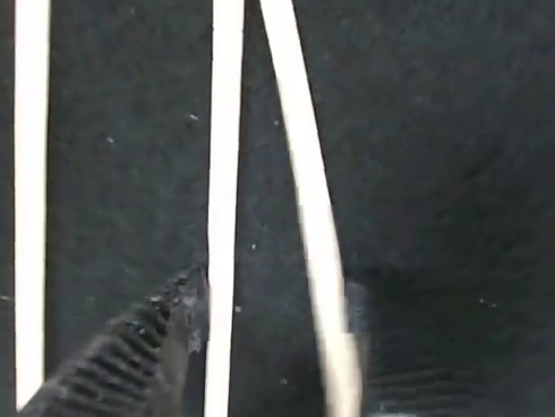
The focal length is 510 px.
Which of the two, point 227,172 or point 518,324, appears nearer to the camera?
point 227,172

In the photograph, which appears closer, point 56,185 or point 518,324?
point 56,185

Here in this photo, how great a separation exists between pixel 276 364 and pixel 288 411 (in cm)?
1.5

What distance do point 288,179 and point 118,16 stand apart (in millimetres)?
49

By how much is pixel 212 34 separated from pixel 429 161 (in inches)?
2.21

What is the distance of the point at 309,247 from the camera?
0.399ft

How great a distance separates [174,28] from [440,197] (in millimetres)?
70

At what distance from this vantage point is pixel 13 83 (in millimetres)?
102

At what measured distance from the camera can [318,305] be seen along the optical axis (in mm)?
126

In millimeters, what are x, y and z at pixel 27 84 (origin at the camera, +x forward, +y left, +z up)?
(102, 50, 25)

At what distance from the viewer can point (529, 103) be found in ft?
0.394

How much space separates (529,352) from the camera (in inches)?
5.48

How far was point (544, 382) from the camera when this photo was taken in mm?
143

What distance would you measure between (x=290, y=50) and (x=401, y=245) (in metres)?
0.052

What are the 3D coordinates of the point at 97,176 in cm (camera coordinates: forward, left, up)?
(10.9, 3.9, 0.7)

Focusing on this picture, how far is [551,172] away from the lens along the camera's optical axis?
0.412 feet

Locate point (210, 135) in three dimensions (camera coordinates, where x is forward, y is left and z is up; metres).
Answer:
(0.111, 0.015, 0.016)

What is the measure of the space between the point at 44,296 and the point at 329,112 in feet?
0.250

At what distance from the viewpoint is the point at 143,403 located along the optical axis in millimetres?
87

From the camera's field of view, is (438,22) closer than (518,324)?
Yes

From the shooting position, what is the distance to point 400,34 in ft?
0.365
